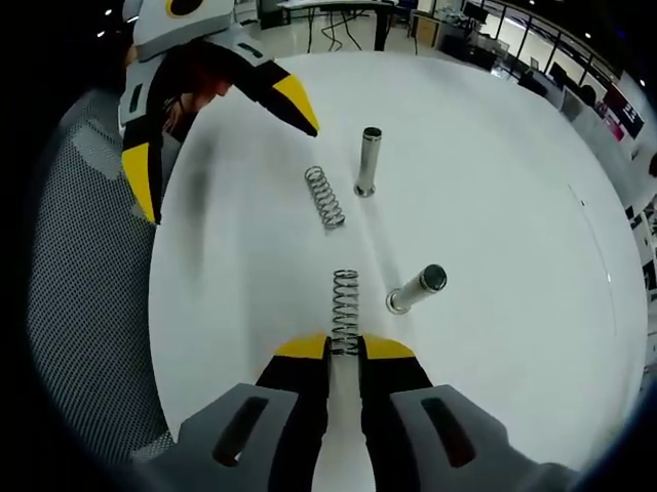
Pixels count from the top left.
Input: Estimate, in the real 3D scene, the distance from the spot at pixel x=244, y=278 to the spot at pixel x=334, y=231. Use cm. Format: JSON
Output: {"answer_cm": 7.1}
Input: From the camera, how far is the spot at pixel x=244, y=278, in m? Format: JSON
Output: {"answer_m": 0.138}
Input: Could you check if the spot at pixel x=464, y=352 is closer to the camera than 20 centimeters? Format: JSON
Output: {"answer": true}
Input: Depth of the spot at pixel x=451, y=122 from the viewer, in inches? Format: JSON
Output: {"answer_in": 8.8}
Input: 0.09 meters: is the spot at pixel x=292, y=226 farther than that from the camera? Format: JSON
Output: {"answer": true}
